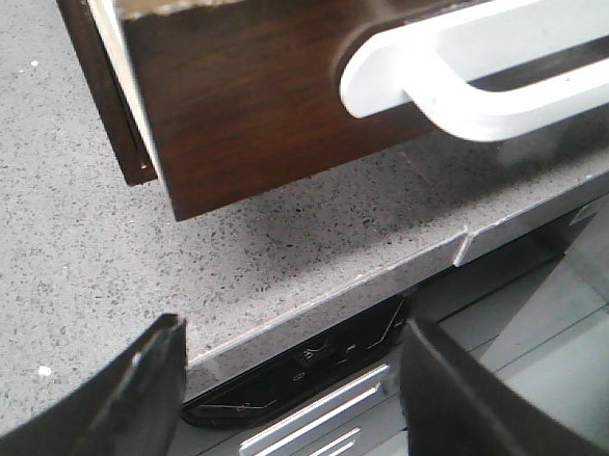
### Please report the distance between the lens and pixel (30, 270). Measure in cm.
28.2 centimetres

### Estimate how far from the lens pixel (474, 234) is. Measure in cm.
30.7 centimetres

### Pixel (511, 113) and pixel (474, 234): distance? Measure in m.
0.178 metres

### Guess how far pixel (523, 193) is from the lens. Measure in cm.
32.3 centimetres

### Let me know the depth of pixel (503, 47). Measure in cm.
16.3 centimetres

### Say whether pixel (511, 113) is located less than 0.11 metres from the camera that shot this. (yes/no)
no

